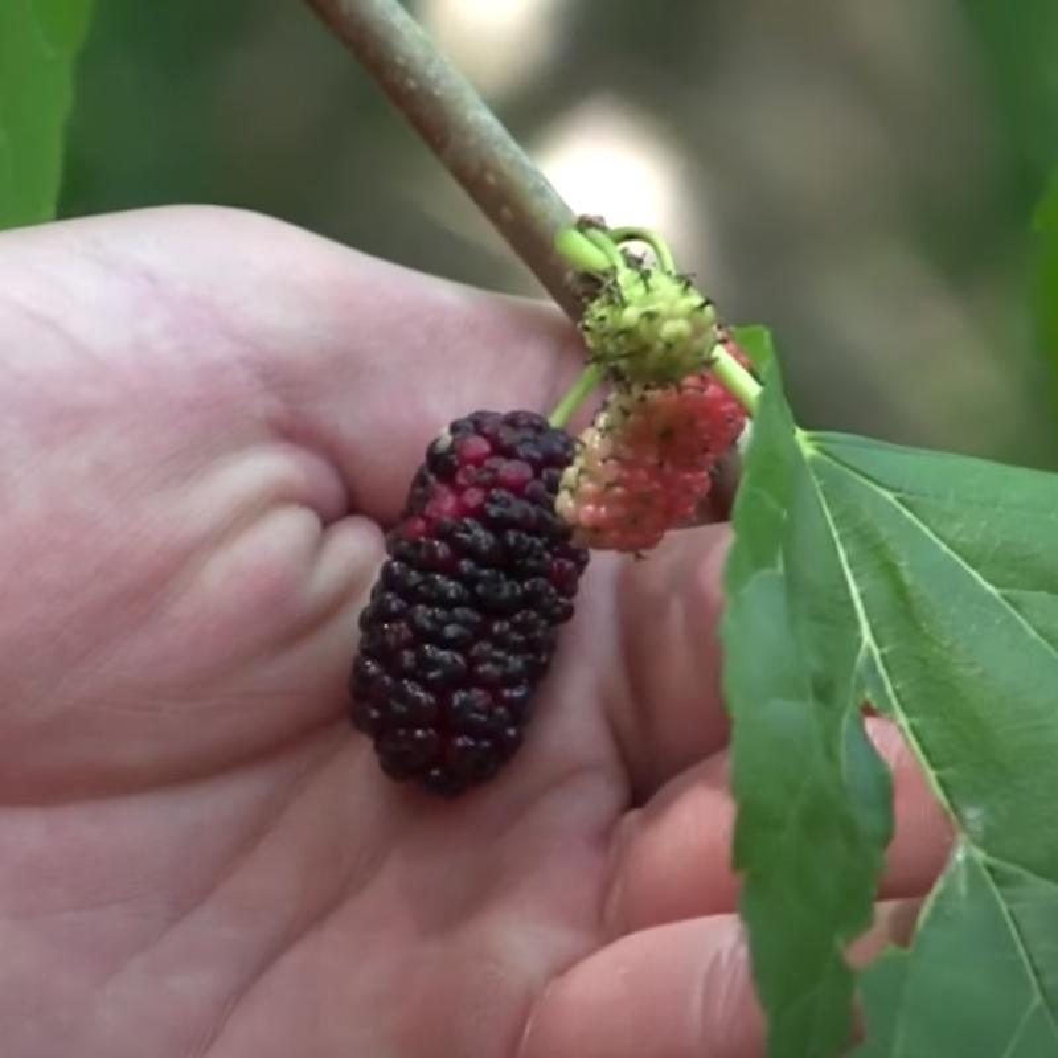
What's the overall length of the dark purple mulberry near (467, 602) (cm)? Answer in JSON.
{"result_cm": 3.1}
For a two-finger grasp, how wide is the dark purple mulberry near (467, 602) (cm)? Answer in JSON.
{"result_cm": 1.5}
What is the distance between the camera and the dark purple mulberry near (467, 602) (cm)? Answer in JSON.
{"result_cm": 21.2}
